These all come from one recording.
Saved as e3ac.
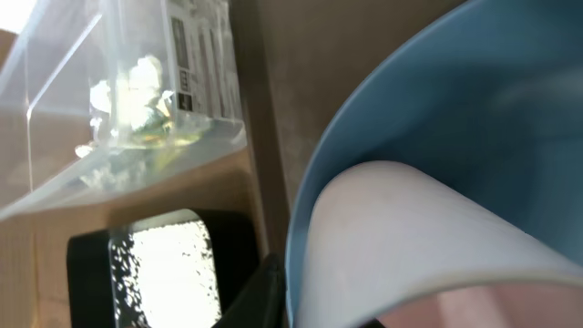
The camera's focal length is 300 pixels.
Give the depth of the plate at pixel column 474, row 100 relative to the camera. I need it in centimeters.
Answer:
11.3 cm.
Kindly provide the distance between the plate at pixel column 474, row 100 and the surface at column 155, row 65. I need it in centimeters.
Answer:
14.8 cm.
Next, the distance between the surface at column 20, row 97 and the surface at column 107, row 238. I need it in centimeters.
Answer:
18.1 cm.
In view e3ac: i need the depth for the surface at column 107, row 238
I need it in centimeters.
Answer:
34.9 cm.
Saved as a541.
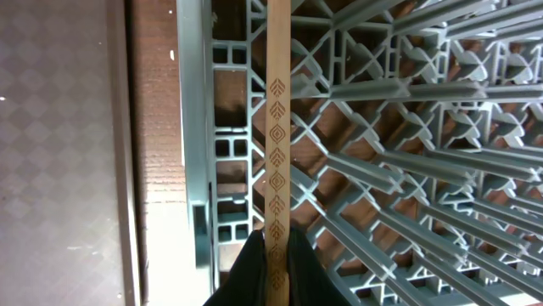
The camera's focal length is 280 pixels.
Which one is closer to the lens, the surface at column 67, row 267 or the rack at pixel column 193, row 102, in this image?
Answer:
The rack at pixel column 193, row 102.
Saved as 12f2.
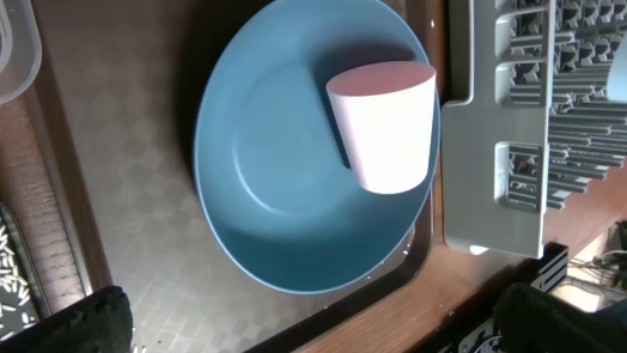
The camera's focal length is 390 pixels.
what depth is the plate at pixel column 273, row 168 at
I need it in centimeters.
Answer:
28.6 cm.
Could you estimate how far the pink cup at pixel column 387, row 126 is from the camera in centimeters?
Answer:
25.7 cm.
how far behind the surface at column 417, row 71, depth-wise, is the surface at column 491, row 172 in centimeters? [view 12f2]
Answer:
10.0 cm.
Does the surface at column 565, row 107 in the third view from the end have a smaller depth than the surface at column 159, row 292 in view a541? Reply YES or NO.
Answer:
YES.
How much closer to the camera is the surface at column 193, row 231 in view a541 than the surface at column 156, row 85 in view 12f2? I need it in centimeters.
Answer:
10.6 cm.
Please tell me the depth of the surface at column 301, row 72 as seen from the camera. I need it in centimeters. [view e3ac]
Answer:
18.6 cm.
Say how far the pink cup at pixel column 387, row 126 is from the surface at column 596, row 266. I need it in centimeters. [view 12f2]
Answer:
357.8 cm.
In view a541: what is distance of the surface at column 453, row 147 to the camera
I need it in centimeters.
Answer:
26.1 cm.
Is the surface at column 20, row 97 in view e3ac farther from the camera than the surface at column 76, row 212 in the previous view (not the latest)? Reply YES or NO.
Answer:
YES.
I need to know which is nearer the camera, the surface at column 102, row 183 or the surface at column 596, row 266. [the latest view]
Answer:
The surface at column 102, row 183.
